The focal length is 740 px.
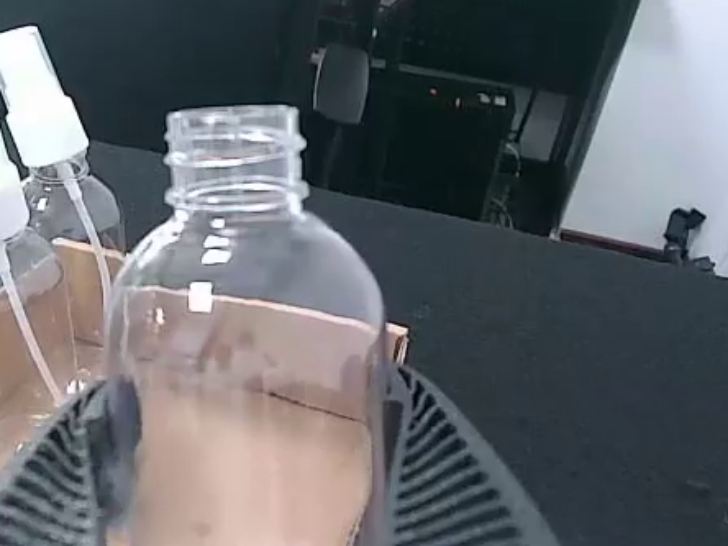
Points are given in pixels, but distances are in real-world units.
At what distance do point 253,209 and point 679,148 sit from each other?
5.308ft

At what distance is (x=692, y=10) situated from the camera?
4.998 ft

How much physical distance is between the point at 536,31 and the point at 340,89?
0.75 metres

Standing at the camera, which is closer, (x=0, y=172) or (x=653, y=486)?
(x=0, y=172)

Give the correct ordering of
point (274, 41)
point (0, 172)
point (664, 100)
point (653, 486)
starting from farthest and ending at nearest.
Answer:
1. point (664, 100)
2. point (274, 41)
3. point (653, 486)
4. point (0, 172)

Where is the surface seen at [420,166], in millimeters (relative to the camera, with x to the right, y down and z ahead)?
(122, -233, 1636)

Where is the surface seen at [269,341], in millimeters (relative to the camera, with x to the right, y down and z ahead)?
(-14, 10, 108)

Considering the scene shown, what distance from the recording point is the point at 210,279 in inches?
4.26

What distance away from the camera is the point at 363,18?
1163 millimetres

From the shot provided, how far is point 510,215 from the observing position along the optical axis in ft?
5.60

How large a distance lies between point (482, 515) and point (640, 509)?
0.22 m

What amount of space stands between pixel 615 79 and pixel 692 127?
21.5cm

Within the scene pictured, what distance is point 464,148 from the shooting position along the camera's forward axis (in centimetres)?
161.7

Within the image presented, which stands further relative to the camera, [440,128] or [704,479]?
[440,128]

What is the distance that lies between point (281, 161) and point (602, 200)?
1715 mm

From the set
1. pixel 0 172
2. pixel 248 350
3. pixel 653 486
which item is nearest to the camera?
pixel 248 350

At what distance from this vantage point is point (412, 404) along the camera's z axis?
0.380ft

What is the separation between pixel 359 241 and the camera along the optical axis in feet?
1.36

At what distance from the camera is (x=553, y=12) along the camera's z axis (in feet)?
5.20

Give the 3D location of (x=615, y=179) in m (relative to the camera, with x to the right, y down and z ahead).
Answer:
(0.549, -0.206, 1.699)

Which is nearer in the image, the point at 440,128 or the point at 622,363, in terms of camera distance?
the point at 622,363

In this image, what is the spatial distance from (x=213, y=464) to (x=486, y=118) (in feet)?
5.08

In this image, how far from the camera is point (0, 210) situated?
0.20 metres
